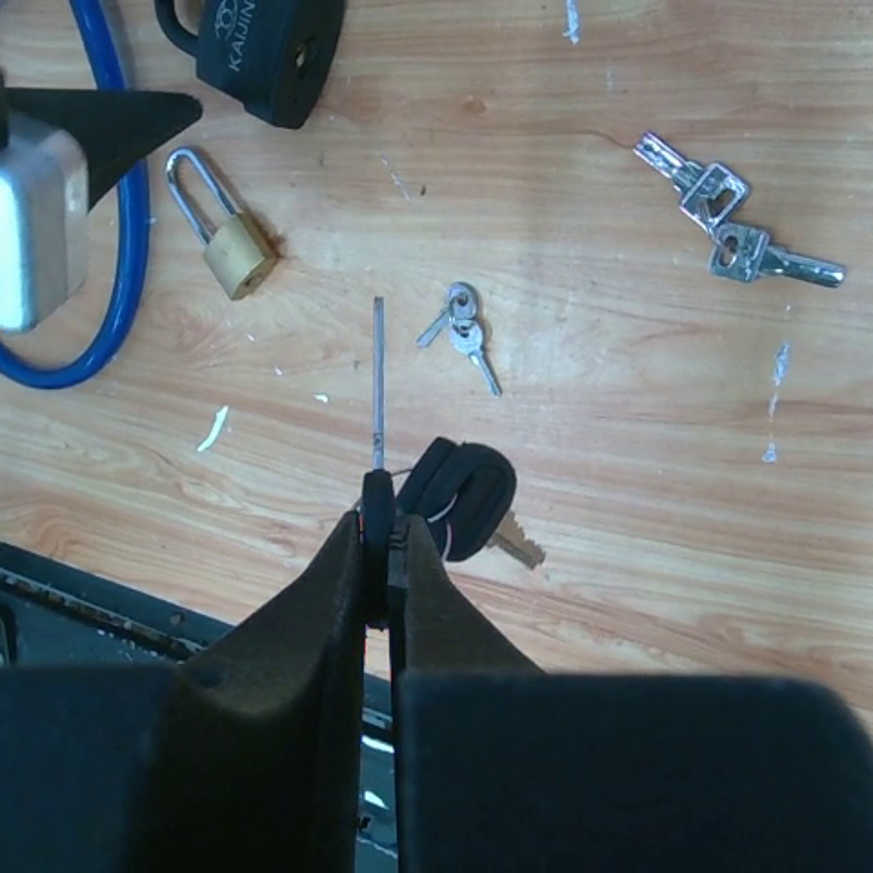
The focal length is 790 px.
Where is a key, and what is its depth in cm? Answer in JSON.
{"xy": [744, 259], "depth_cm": 25.8}
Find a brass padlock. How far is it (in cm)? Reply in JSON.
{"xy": [240, 255], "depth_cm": 34.4}
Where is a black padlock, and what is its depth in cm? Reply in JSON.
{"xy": [262, 50], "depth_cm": 29.7}
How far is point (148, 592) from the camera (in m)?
0.45
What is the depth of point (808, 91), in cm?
24.0
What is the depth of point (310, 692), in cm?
6.9
